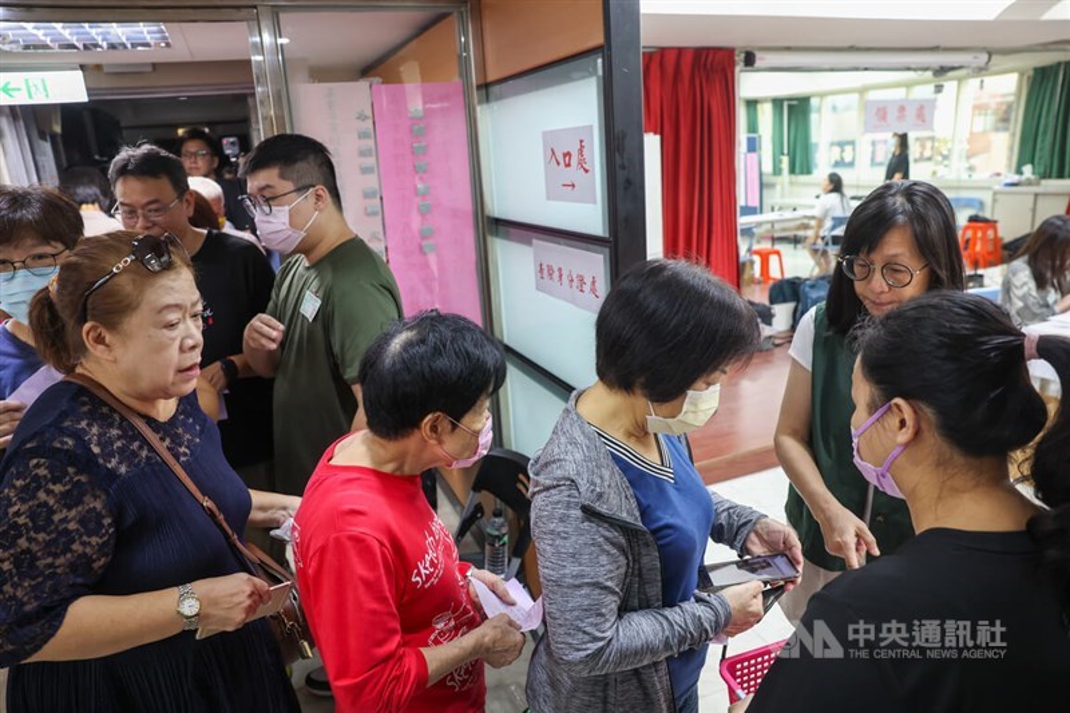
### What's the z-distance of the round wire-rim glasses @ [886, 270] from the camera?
roughly 137 cm

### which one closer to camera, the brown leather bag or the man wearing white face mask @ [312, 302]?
the brown leather bag

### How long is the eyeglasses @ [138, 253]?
roughly 16 cm

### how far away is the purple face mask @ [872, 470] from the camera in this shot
roughly 107 cm

